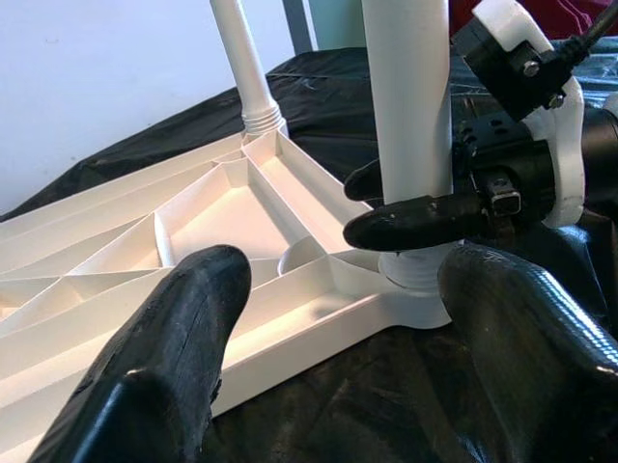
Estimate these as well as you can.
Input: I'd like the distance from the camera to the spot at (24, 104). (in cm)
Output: 52.7
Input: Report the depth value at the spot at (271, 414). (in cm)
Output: 21.2
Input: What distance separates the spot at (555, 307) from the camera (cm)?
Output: 6.5
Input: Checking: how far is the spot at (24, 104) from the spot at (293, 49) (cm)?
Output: 51.5
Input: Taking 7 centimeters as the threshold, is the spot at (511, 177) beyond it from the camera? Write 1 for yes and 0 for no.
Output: 1
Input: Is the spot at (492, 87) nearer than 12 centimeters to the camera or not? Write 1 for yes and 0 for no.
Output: 0
